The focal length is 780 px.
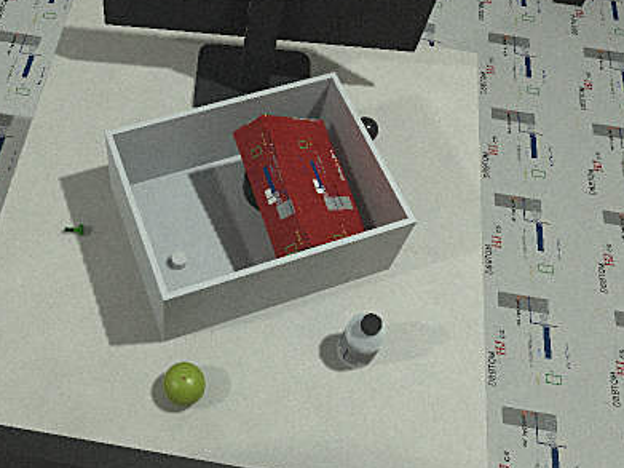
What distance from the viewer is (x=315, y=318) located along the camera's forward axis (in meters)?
1.297

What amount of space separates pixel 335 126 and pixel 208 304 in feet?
1.315

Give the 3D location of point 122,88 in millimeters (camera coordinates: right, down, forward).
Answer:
(-359, -275, 1444)

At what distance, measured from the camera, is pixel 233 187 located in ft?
4.531

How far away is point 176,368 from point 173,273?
0.183 m

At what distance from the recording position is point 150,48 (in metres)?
1.498

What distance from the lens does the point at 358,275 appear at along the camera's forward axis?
4.353 feet

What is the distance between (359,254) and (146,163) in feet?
1.282

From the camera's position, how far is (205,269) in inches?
51.20

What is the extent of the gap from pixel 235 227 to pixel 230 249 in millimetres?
44

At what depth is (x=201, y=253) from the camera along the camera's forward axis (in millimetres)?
1313

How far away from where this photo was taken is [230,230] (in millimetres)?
1341

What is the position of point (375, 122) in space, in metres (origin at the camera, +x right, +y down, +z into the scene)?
(0.115, -0.205, 1.451)

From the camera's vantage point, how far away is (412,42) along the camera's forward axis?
139.3 centimetres

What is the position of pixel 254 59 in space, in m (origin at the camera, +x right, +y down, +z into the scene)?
(-0.103, -0.312, 1.389)

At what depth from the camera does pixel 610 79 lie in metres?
2.618
